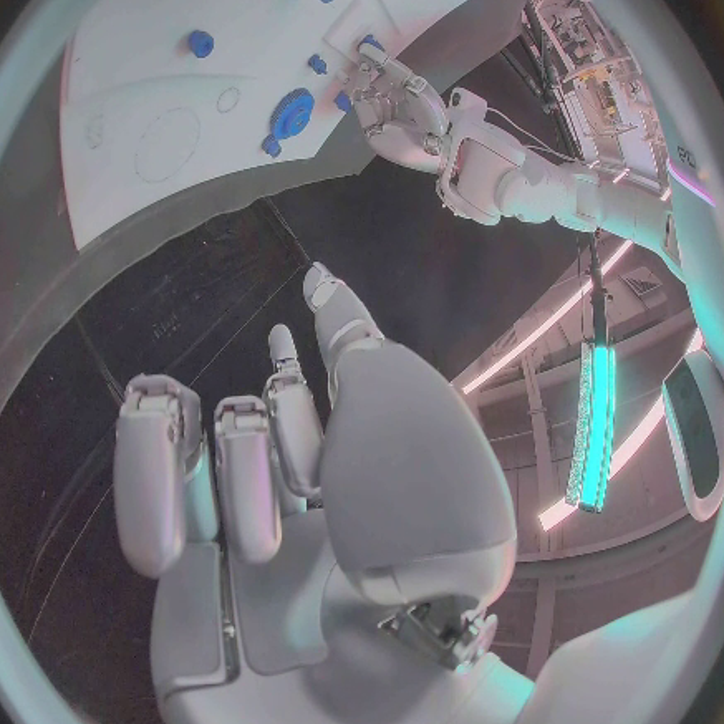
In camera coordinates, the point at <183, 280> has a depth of 57 cm.
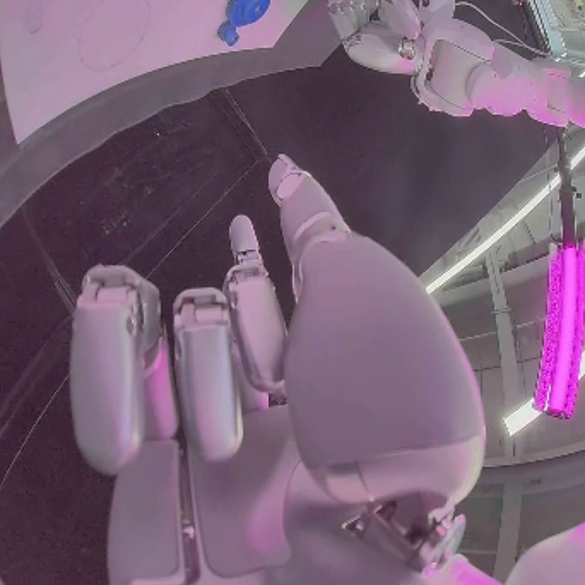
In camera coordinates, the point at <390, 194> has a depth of 108 cm.
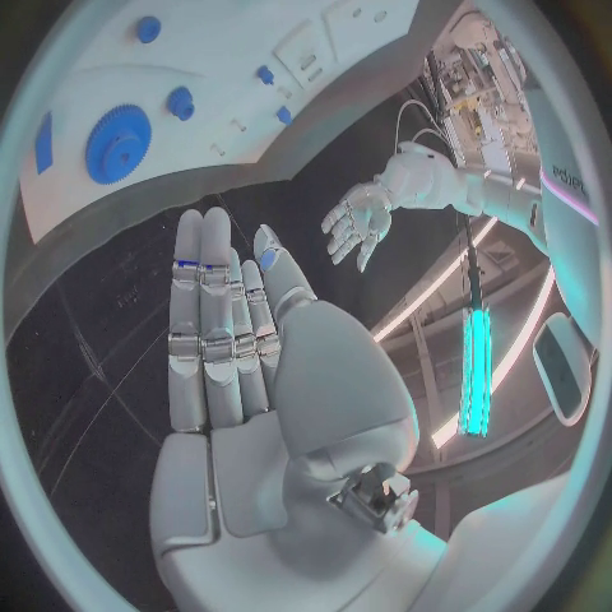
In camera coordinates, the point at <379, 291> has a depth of 126 cm.
